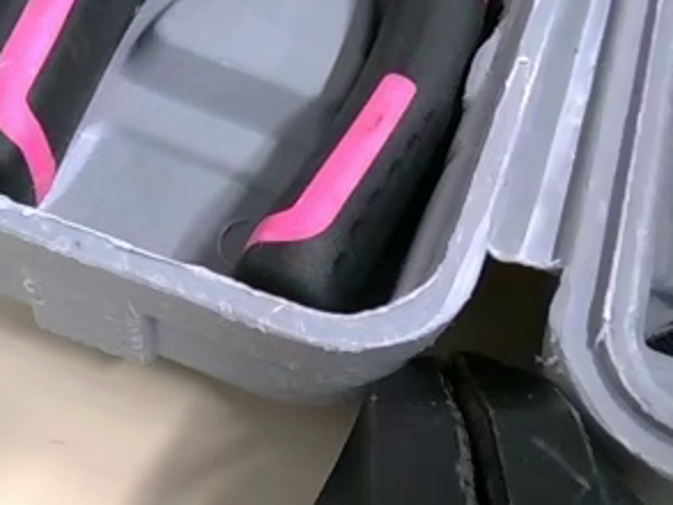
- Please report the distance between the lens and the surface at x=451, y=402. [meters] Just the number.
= 0.084
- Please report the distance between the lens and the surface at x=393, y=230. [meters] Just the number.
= 0.092
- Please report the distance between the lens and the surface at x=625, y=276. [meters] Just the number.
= 0.083
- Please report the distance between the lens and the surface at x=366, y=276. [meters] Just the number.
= 0.088
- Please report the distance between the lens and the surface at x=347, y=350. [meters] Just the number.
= 0.074
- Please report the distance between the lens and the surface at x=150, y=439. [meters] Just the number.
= 0.097
